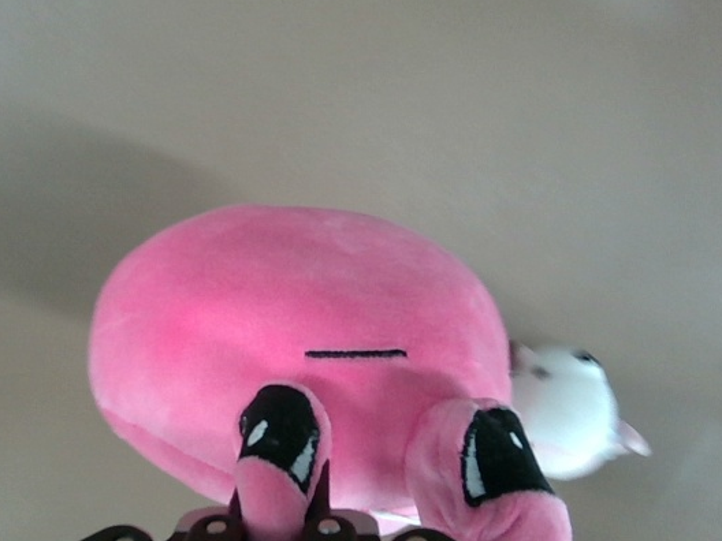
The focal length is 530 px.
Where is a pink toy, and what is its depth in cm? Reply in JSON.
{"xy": [270, 342], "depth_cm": 20.1}
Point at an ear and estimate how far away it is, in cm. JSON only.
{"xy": [632, 439], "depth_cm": 46.2}
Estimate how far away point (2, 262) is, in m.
0.457
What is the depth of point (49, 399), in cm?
50.4
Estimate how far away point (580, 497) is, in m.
0.672
